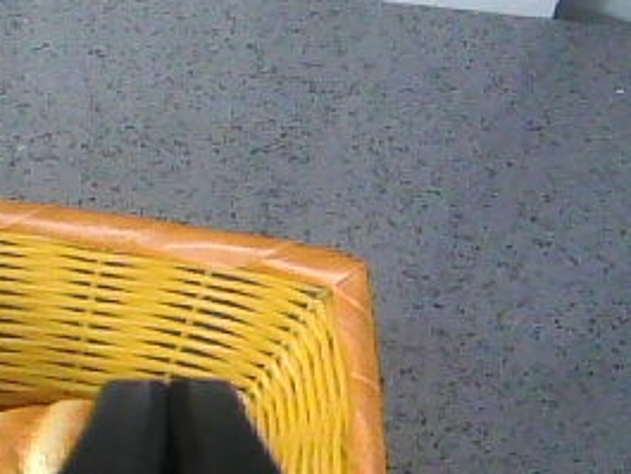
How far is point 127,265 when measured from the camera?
1.349 ft

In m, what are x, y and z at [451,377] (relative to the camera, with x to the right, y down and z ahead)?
(0.053, 0.055, 0.477)

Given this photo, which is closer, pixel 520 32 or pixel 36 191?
pixel 36 191

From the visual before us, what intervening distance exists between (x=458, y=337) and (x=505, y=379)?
0.025 meters

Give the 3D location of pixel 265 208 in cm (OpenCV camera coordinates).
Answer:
(-2.2, -1.2, 51.2)

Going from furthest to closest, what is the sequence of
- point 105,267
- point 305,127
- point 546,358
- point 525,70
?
point 525,70, point 305,127, point 546,358, point 105,267

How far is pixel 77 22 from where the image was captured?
22.04 inches

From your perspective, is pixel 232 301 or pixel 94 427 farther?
pixel 232 301

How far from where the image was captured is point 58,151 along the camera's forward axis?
1.669ft

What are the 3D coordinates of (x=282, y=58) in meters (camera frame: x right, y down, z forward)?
(-0.016, -0.087, 0.572)

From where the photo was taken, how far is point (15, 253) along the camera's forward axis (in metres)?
0.405

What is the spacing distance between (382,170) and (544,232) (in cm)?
7.5

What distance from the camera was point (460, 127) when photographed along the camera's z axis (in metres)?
0.566

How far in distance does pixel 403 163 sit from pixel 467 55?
86 mm

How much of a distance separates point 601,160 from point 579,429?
0.148 m

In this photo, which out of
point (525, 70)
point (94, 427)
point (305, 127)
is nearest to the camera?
point (94, 427)

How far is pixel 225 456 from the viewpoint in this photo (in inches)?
3.77

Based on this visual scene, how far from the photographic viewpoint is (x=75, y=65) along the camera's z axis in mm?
543

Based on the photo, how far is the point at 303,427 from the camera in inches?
15.83

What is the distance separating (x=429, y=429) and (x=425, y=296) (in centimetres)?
6.2

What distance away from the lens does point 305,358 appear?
0.415 meters

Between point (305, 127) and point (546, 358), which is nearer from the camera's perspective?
point (546, 358)
